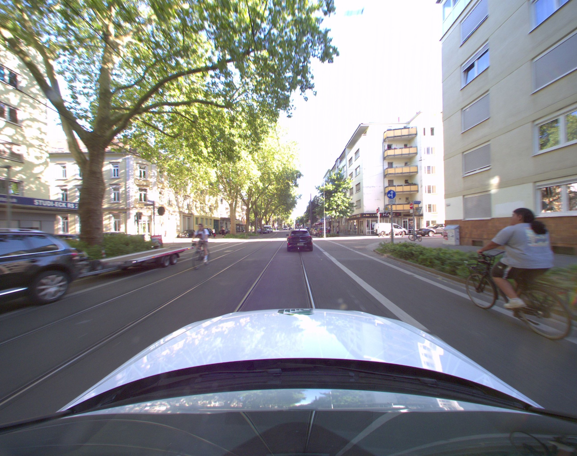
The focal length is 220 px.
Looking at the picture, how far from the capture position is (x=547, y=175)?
9263mm

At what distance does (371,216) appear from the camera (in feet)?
108

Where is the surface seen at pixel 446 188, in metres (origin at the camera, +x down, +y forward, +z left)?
(-2.68, 15.36, -10.96)

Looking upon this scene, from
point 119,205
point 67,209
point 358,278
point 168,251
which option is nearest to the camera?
point 358,278

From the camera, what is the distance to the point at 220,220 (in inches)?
2918

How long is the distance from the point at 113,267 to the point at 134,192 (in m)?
29.5

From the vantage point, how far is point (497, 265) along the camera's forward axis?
379cm

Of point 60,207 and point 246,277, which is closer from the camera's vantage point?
point 246,277

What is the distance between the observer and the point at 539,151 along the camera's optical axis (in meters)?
9.66

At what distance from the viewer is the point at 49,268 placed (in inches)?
204

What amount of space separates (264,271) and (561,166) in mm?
12618

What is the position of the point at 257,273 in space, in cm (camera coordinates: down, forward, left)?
(157, 738, 120)

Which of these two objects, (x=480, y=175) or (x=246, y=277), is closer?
(x=246, y=277)

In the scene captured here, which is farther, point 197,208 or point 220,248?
point 197,208

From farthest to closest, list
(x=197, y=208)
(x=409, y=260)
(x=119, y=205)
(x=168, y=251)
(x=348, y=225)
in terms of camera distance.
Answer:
(x=197, y=208), (x=348, y=225), (x=119, y=205), (x=168, y=251), (x=409, y=260)

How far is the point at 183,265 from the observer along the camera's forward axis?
9673mm

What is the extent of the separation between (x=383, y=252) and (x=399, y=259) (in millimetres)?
2218

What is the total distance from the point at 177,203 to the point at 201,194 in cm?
1137

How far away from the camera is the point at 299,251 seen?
13756mm

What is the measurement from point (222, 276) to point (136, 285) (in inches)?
91.1

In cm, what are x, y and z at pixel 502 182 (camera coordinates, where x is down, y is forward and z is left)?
(-226, 1126, -1097)

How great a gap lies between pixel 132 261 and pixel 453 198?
18267mm

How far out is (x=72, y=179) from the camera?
30824 mm
